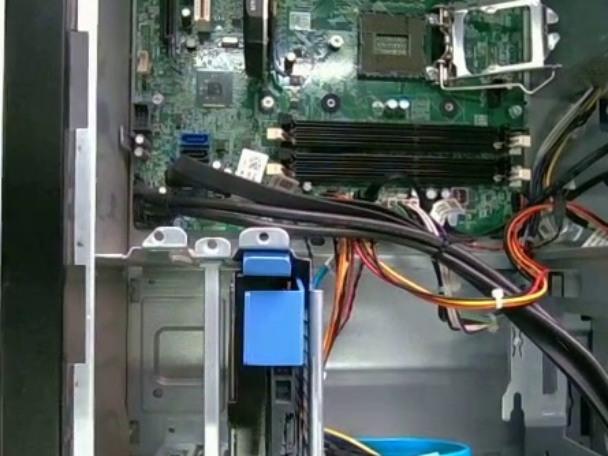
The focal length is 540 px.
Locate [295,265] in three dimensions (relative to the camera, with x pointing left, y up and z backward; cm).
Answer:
(0.3, -1.4, -19.6)

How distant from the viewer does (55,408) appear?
0.16 metres

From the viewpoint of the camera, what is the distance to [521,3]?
13.38 inches

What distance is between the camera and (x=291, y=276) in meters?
0.20

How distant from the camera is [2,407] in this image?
16.0cm

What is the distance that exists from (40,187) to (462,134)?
256 mm

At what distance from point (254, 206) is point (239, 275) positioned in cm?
7.2

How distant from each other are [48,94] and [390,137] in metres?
0.21

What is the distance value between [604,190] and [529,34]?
11.3 cm

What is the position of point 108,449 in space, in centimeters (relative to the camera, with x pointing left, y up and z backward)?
(9.8, -11.1, -26.0)

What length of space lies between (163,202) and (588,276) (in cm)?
22.9

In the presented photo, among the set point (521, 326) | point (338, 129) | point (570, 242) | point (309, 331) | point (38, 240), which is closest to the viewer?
point (38, 240)

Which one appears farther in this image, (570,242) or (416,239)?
(570,242)

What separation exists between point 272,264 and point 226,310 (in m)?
0.03

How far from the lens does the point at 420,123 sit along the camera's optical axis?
343 millimetres

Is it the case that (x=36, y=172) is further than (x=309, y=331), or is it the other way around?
(x=309, y=331)

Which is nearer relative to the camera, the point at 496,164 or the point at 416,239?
the point at 416,239

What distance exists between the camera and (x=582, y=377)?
0.23 m

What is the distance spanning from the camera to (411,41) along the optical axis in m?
0.35

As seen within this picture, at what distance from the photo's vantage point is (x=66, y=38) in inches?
6.81

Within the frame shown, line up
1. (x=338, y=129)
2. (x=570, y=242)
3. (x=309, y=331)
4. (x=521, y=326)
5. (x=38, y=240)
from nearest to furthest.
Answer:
(x=38, y=240) → (x=309, y=331) → (x=521, y=326) → (x=570, y=242) → (x=338, y=129)

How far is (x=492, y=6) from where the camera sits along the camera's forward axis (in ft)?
1.12

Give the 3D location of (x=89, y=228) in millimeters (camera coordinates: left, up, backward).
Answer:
(70, 0, -174)
